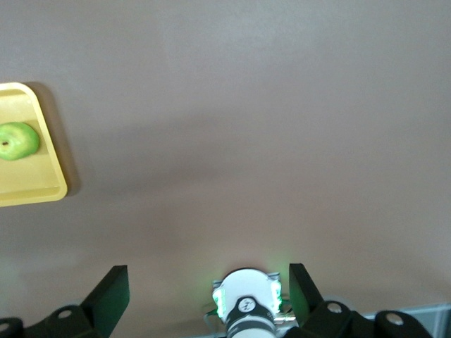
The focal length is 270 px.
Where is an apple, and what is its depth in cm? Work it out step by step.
Location: (15, 140)
Endpoints: (20, 122), (20, 158)
Size in pixels = 158 - 122 = 36 px
True size: about 7.5 cm
Depth = focal length * true size / size in pixels = 270 * 7.5 / 36 = 56.2 cm
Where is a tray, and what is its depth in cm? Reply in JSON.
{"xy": [32, 188], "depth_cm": 64.8}
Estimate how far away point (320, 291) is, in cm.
78.0
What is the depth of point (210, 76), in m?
0.567
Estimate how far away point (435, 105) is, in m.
0.595
